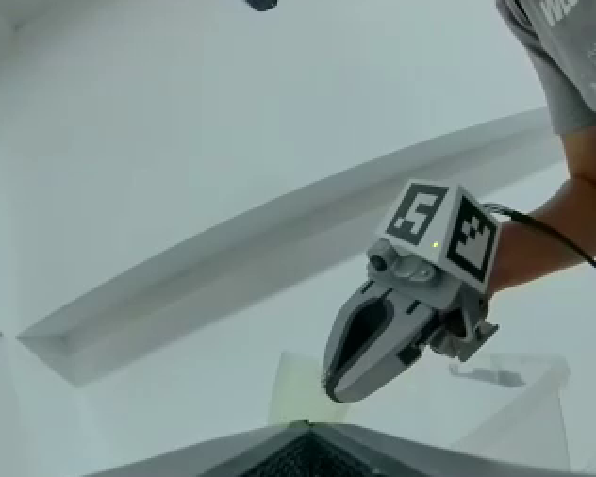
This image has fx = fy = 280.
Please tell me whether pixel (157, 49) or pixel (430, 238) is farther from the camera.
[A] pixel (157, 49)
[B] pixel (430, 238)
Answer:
A
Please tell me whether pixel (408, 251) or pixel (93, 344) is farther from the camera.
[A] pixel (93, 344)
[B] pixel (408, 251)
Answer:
A
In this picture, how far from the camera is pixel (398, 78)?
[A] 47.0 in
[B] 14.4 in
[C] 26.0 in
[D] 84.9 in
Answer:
C
